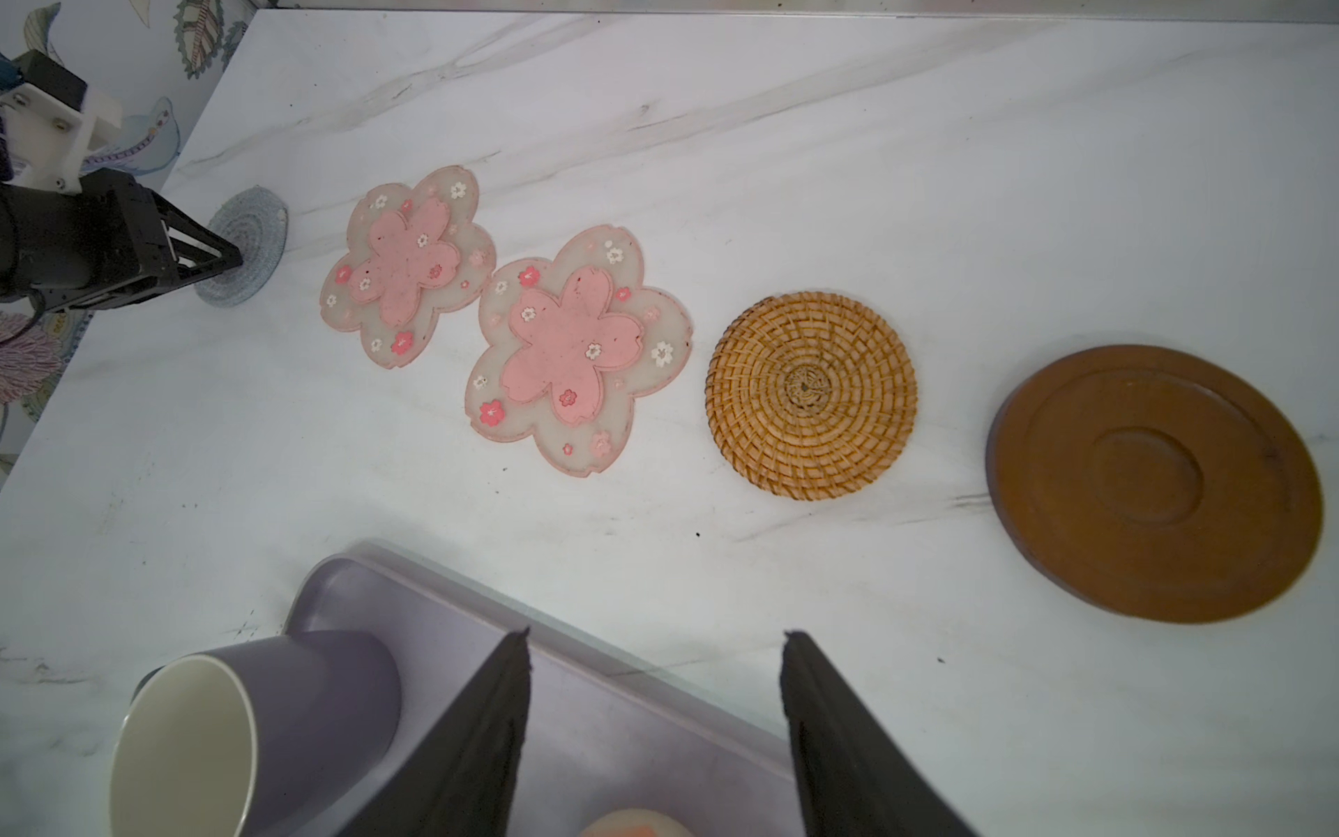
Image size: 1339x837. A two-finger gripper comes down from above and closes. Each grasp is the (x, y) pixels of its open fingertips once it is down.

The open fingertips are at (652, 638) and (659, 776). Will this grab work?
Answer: Yes

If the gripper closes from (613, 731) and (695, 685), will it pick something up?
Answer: No

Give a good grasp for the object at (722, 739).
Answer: [[644, 744], [664, 673]]

